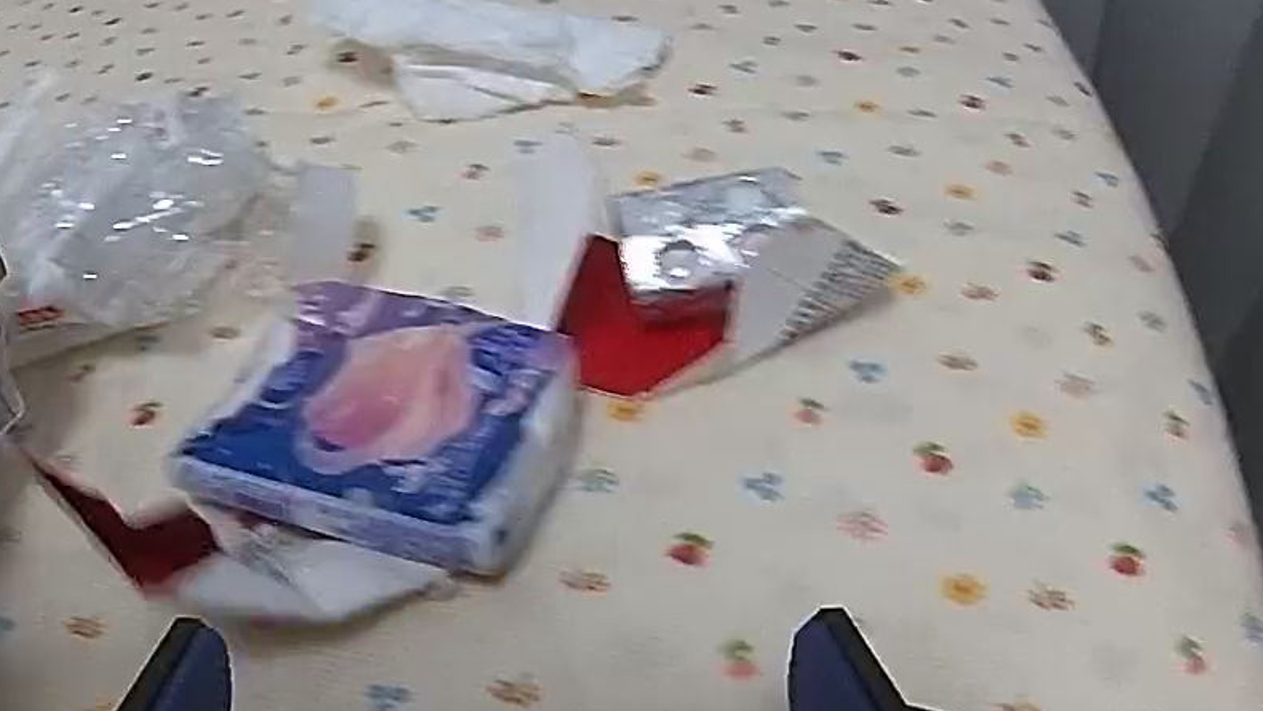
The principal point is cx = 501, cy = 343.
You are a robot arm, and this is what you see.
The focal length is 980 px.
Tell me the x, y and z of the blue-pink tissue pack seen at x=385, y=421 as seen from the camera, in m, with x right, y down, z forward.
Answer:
(-0.022, 0.010, 0.187)
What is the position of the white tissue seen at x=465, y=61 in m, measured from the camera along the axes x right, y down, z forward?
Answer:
(-0.012, -0.096, 0.299)
